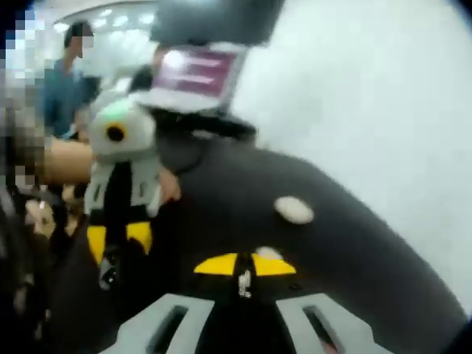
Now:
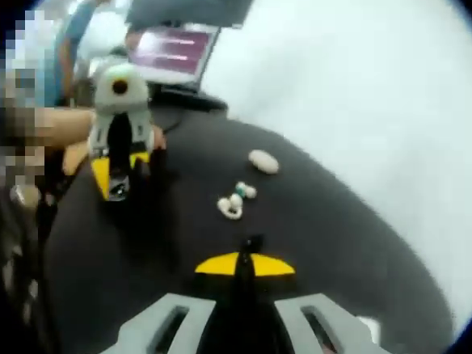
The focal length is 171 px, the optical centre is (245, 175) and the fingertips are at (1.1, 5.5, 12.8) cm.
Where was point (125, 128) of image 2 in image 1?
[127, 182]
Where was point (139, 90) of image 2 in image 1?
[140, 136]
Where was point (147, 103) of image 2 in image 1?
[153, 148]
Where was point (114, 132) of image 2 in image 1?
[113, 186]
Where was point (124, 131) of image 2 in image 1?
[126, 185]
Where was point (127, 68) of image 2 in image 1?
[123, 109]
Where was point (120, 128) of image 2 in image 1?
[122, 182]
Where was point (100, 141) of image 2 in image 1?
[97, 199]
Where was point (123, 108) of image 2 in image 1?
[123, 157]
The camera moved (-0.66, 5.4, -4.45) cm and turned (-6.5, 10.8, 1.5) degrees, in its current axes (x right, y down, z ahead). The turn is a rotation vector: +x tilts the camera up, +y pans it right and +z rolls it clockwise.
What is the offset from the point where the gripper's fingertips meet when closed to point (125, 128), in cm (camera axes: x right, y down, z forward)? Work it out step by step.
Match in image 1: (127, 182)
Lens distortion: significant, but it mostly cancels in the depth
Without the rotation = (127, 182) rotated by (6.5, -10.8, -1.5) degrees = (71, 166)
Parallax in x = 71 − 125 = -54 px
Pixels from centre = 71 − 245 = -174 px
Depth = (focal length × move right − pixels from centre × move ahead) ÷ parallax = (171 × (-0.66) − (-174) × (-4.45)) ÷ (-54) = (-112.86 − 774.3) ÷ (-54) = -887.16 ÷ (-54) = 16.4 cm
Right of the camera ≈ -14.4 cm
Down from the camera ≈ -5.8 cm
From the fingertips = (right, down, depth) − fingertips = (-14.4, -5.8, 16.4) − (1.1, 5.5, 12.8) = (-15.5, -11.3, 3.6) cm
Between the fingers? no
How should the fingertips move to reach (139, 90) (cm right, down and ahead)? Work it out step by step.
Match in image 1: (140, 136)
Lens distortion: too large to triangulate
Depth ≈ 16.4 cm
Right of the camera ≈ -13.2 cm
Down from the camera ≈ -10.6 cm
From the fingertips = (right, down, depth) − fingertips = (-13.2, -10.6, 16.4) − (1.1, 5.5, 12.8) = (-14.3, -16.1, 3.6) cm
Between the fingers? no
